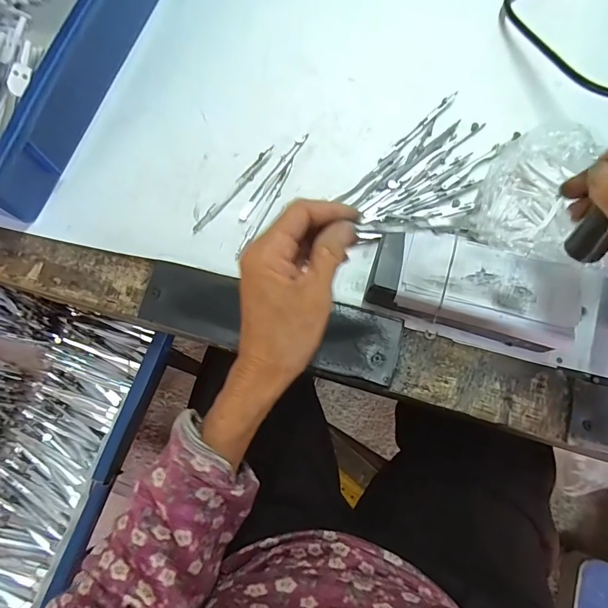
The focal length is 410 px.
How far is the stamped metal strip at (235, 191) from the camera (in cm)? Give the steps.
Edges: (273, 147), (193, 233)
Physical span ~ 10.8 cm
Apparent span = sqrt((273 - 193)**2 + (233 - 147)**2) = 117 px
Depth = focal length * physical span / apparent span = 410 * 10.8 / 117 = 37.8 cm
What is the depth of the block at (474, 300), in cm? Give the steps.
Edges: (373, 265), (581, 315)
Physical span ~ 17.1 cm
Apparent span = sqrt((581 - 373)**2 + (315 - 265)**2) = 214 px
Depth = focal length * physical span / apparent span = 410 * 17.1 / 214 = 32.8 cm
